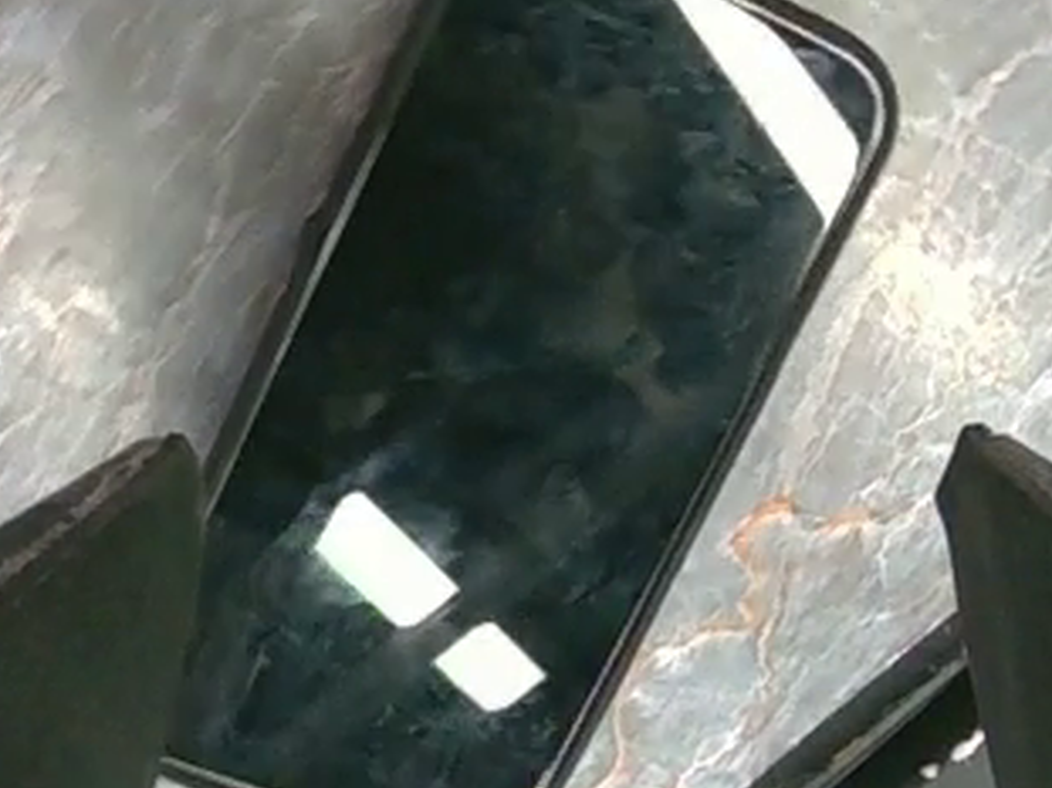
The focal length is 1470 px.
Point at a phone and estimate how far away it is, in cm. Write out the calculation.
Pixel: (617, 150)
Edge pixels: (285, 292), (706, 501)
Apparent size = sqrt((706 - 285)^2 + (501 - 292)^2) = 470 px
True size ≈ 7.4 cm
Depth = focal length * true size / apparent size = 1470 * 7.4 / 470 = 23.1 cm
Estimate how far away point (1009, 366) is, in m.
0.26
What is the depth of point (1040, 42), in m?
0.24
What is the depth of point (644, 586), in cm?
23.8
